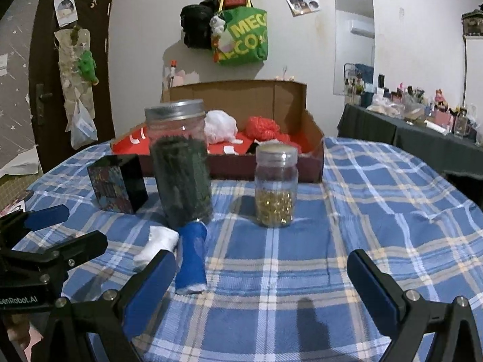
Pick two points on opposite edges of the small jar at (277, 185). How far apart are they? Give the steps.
True size: about 4.2 cm
Endpoints: (255, 185), (297, 185)
Size in the image = 297 - 255 = 42 px
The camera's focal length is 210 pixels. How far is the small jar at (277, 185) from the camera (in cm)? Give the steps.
Distance from the camera = focal length * true size / size in the image = 210 * 4.2 / 42 = 21.0 cm
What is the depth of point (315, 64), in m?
1.14
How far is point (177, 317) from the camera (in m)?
0.12
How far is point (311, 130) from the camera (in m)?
0.35
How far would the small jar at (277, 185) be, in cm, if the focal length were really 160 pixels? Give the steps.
Distance from the camera = focal length * true size / size in the image = 160 * 4.2 / 42 = 16.0 cm
